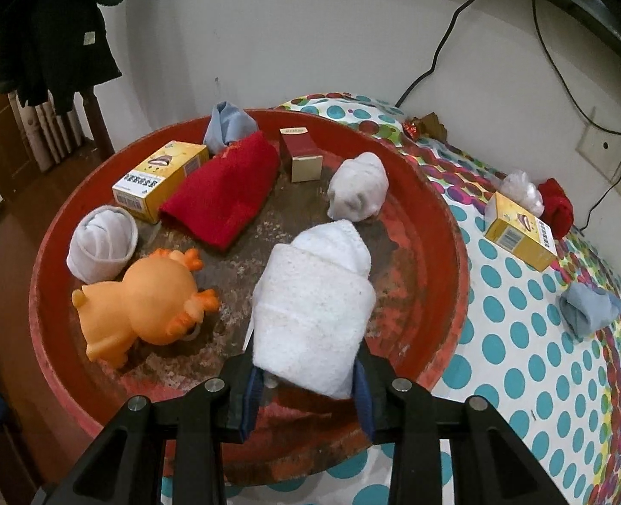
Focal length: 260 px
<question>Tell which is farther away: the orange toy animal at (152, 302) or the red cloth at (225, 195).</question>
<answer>red cloth</answer>
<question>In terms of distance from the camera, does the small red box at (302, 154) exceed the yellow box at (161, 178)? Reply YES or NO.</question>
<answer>YES</answer>
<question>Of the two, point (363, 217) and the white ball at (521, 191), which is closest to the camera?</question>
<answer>point (363, 217)</answer>
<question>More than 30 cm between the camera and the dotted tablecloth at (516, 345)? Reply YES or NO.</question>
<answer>NO</answer>
